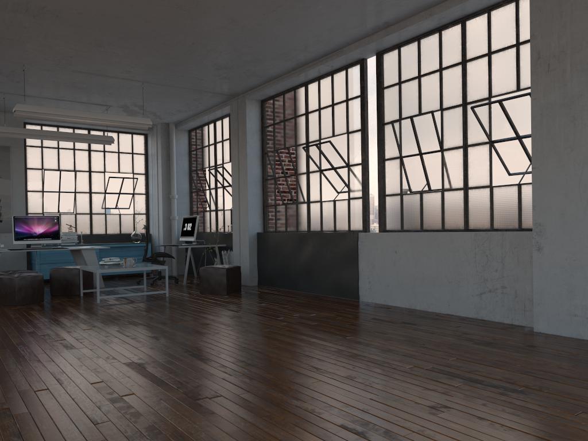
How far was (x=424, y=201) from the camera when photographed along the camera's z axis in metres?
5.92

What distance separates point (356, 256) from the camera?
21.8 ft

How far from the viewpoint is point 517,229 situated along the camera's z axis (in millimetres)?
4953

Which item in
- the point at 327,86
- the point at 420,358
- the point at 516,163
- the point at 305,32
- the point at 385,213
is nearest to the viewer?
the point at 420,358

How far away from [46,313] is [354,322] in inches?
144

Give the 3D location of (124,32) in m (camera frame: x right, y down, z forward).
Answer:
(-1.96, -2.34, 5.89)

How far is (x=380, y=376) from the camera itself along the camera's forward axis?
3255mm

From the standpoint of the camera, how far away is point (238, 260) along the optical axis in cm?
893

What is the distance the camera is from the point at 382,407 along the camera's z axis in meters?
2.68

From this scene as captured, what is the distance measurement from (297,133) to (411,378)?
5.42m

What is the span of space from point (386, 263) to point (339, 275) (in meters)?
0.89

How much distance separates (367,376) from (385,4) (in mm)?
3903

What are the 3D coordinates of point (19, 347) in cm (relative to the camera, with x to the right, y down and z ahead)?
(-231, 94, 427)

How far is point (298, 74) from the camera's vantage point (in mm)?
7349

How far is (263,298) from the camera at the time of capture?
7057mm

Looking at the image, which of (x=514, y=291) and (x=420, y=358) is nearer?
(x=420, y=358)

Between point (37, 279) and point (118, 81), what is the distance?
125 inches

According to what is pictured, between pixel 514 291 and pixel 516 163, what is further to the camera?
pixel 516 163

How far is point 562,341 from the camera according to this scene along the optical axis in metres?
4.11

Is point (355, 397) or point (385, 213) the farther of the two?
point (385, 213)

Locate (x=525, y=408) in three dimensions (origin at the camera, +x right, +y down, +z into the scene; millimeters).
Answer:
(1198, 901, 2639)

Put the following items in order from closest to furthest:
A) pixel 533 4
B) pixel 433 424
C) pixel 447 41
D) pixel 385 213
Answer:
pixel 433 424 < pixel 533 4 < pixel 447 41 < pixel 385 213

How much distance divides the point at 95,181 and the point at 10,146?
1.74 metres
